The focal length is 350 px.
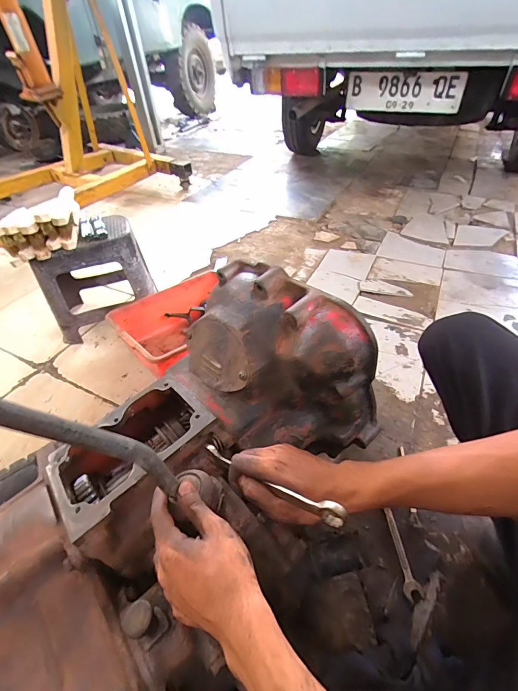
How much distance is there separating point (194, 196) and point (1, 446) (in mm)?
1598

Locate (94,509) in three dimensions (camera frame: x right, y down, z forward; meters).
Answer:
(-0.187, 0.187, 0.392)

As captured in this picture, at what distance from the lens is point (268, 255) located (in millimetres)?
1456

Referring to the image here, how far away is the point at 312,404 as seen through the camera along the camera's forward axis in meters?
0.459

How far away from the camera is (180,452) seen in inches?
17.37

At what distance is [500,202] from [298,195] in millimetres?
982

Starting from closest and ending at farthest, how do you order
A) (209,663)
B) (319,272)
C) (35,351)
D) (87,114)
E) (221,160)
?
(209,663) < (35,351) < (319,272) < (87,114) < (221,160)

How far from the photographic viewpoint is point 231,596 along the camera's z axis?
275mm

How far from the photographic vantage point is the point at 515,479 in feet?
1.041

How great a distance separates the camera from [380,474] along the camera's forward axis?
0.356 meters

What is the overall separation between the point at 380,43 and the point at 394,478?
1.457m

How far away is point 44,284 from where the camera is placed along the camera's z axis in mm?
967

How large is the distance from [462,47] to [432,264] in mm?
742

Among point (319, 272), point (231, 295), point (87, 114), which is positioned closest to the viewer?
point (231, 295)

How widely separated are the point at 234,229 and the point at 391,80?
878 mm

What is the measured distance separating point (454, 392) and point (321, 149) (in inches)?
102.57

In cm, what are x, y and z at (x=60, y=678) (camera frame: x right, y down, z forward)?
(-18.9, 31.7, 32.9)

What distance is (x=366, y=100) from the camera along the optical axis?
1.439 m

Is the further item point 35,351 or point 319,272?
point 319,272

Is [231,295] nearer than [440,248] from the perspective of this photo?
Yes

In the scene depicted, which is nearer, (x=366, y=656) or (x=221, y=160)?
(x=366, y=656)

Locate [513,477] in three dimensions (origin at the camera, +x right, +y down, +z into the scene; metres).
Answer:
(0.234, 0.121, 0.318)

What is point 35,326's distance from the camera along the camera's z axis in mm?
1142
